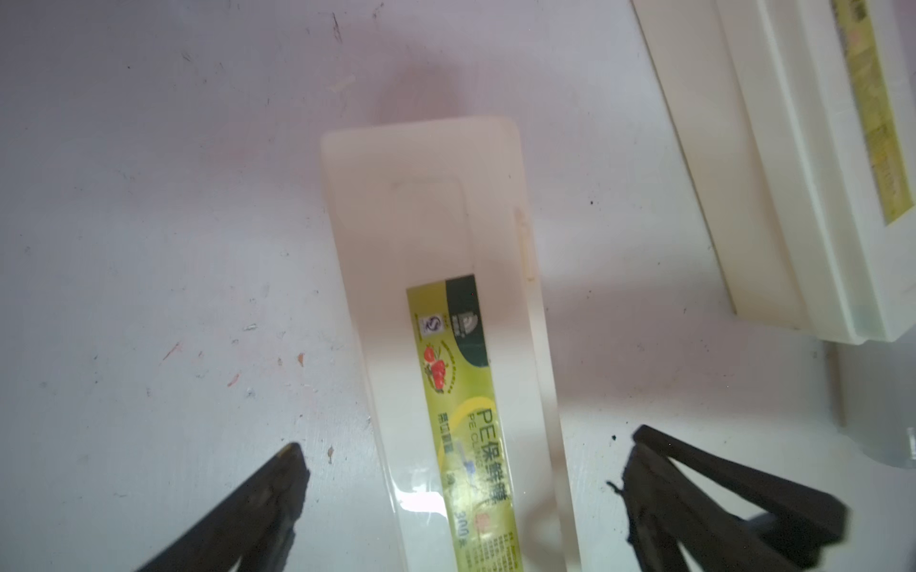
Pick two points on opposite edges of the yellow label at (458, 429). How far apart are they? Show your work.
Physical span ≈ 3.1 cm
Edges: (432, 434), (499, 422)
Span in pixels = √((499 − 432)² + (434 − 422)²) = 68 px
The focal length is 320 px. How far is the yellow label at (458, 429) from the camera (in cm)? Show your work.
Distance = focal length × physical span / span in pixels = 320 × 3.1 / 68 = 14.6 cm
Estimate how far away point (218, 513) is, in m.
0.07
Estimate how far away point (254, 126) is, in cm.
19.0
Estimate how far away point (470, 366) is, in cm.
14.3
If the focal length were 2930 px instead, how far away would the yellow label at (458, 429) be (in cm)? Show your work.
Distance = focal length × physical span / span in pixels = 2930 × 3.1 / 68 = 133.6 cm
